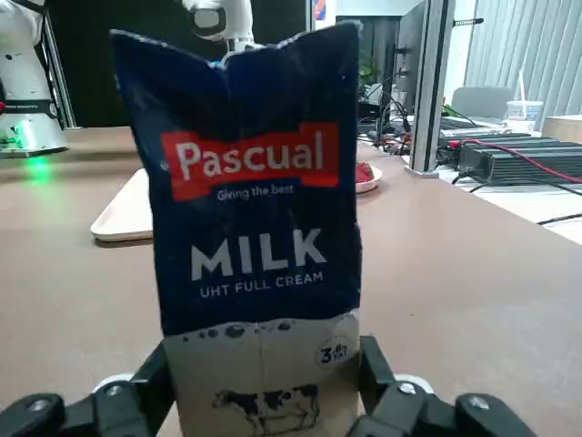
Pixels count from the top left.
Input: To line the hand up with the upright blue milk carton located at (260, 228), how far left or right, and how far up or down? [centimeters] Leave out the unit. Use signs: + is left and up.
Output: (0.1, 5.7)
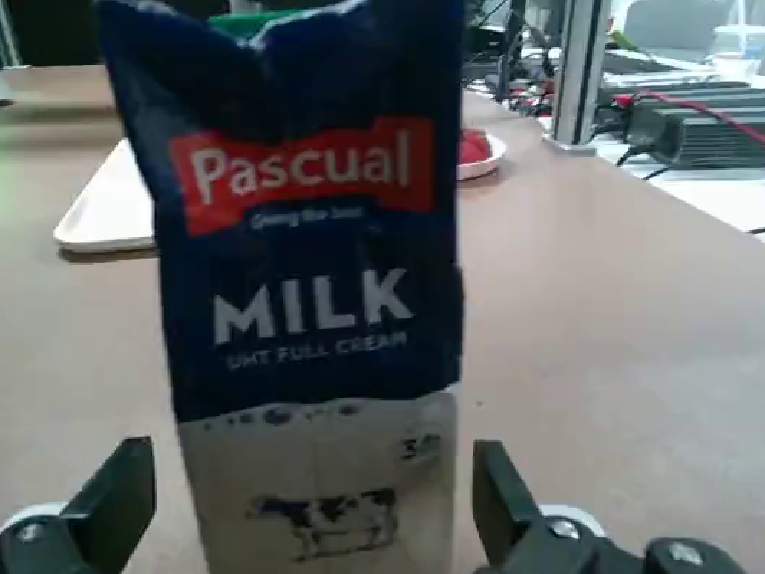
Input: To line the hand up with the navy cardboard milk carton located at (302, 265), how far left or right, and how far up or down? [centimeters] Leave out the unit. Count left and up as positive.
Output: (0.1, 5.6)
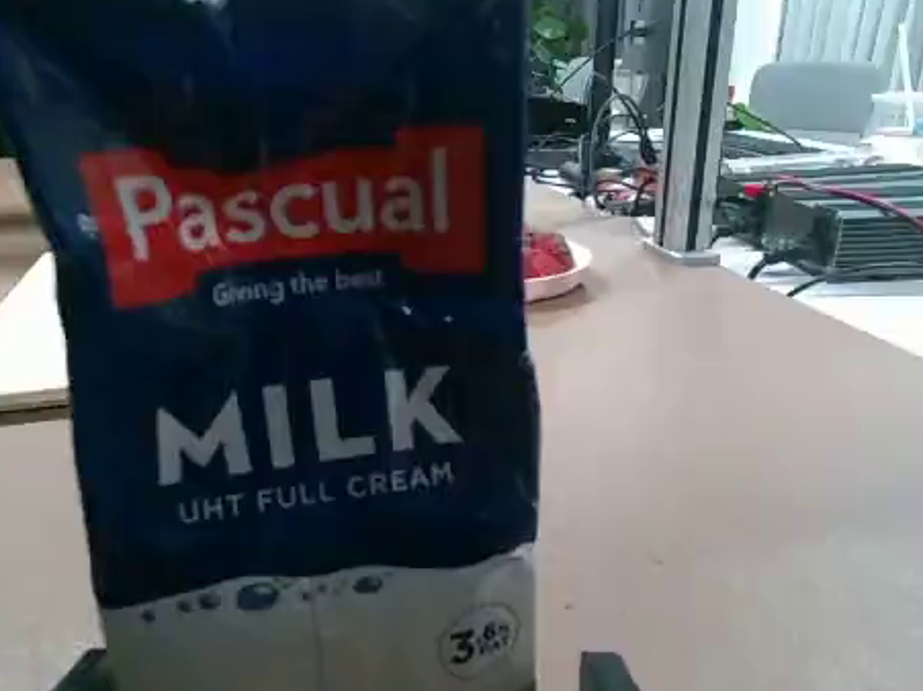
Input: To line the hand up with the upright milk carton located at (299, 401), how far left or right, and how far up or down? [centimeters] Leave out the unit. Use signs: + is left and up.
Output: (0.6, 5.7)
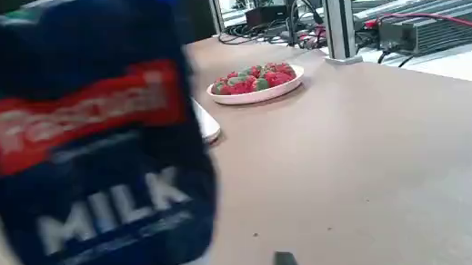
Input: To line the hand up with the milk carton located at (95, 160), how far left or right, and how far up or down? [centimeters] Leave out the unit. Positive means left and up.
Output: (1.8, 5.4)
